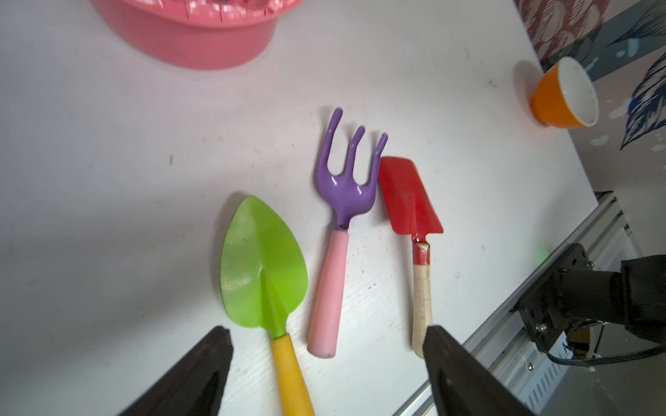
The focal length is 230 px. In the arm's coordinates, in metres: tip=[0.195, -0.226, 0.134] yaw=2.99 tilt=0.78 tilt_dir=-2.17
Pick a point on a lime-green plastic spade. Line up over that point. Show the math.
Lime-green plastic spade: pixel (262, 265)
Where the gripper would land: (274, 295)
Gap right in the picture ≈ -0.012 m
Gap up in the picture ≈ 0.024 m
Picture right, in the arm's axes = (cos(yaw), sin(yaw)) = (cos(2.99), sin(2.99)) = (-0.989, 0.151)
Picture up, in the arm's axes = (-sin(yaw), cos(yaw)) = (-0.151, -0.989)
Move = gap right · picture right + gap up · picture up = -0.012 · (-0.989, 0.151) + 0.024 · (-0.151, -0.989) = (0.008, -0.026) m
Goal = tip + move = (0.195, -0.226) + (0.008, -0.026) = (0.203, -0.252) m
Length of the move = √(0.008² + (-0.026)²) = 0.027 m
Lined up already (within 0.02 m)? 0.027 ≥ 0.02, so no
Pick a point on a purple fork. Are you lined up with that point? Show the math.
Purple fork: pixel (350, 198)
Where the gripper would land: (274, 295)
Gap right in the picture ≈ 0.075 m
Gap up in the picture ≈ 0.087 m
Picture right, in the arm's axes = (cos(yaw), sin(yaw)) = (cos(2.99), sin(2.99)) = (-0.989, 0.151)
Picture up, in the arm's axes = (-sin(yaw), cos(yaw)) = (-0.151, -0.989)
Move = gap right · picture right + gap up · picture up = 0.075 · (-0.989, 0.151) + 0.087 · (-0.151, -0.989) = (-0.087, -0.075) m
Goal = tip + move = (0.195, -0.226) + (-0.087, -0.075) = (0.108, -0.301) m
Length of the move = √((-0.087)² + (-0.075)²) = 0.115 m
Lined up (within 0.02 m)? 0.115 ≥ 0.02, so no
